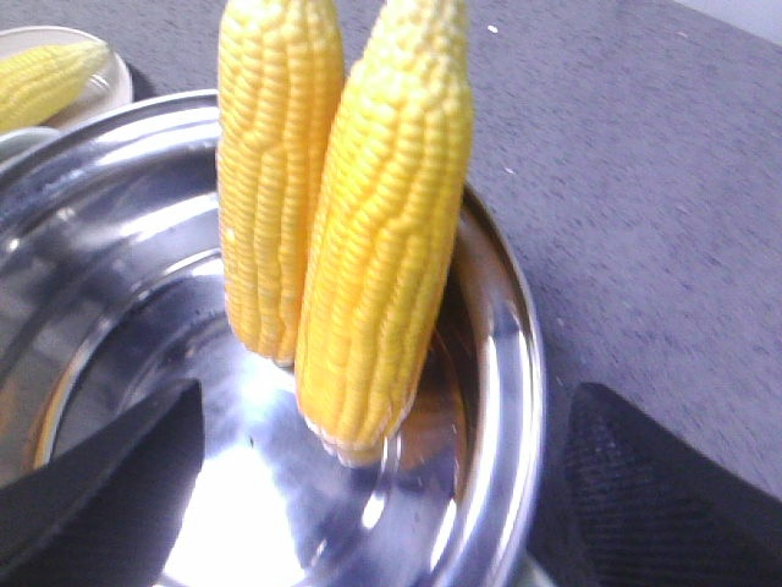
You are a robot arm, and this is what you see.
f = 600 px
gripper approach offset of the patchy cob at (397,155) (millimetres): 70
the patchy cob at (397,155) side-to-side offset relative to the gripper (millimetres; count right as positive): 2
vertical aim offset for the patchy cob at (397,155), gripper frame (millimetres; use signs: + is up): 40
